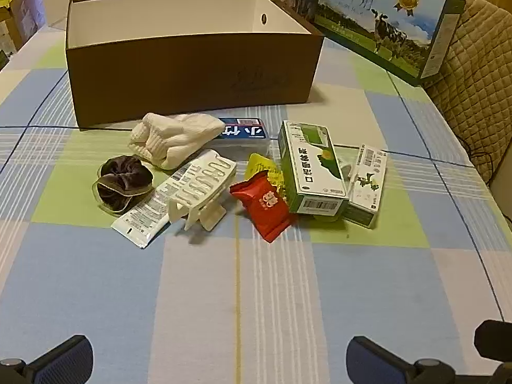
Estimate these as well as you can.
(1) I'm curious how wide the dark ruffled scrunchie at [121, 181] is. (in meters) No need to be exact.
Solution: Around 0.06 meters.
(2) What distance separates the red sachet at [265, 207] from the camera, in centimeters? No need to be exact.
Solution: Around 38 centimeters.
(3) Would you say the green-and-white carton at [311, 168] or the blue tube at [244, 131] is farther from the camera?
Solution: The blue tube.
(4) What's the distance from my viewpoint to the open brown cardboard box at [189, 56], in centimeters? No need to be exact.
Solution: Around 44 centimeters.
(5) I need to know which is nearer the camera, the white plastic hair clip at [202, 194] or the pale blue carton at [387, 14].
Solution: The white plastic hair clip.
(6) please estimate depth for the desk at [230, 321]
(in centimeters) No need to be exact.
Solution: Around 33 centimeters.
